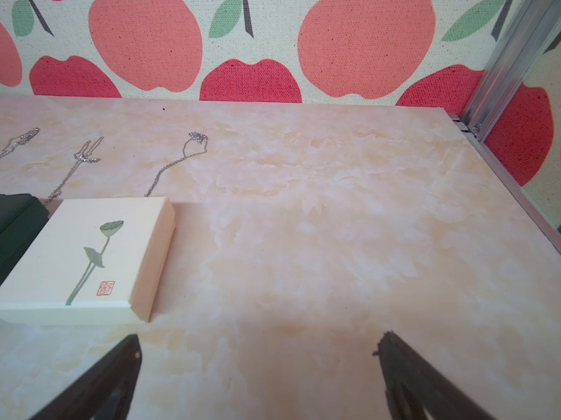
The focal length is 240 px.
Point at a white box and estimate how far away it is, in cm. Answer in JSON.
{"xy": [85, 274], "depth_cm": 15.8}
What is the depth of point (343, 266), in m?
0.198
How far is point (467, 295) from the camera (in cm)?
18.0
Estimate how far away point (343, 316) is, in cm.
17.1
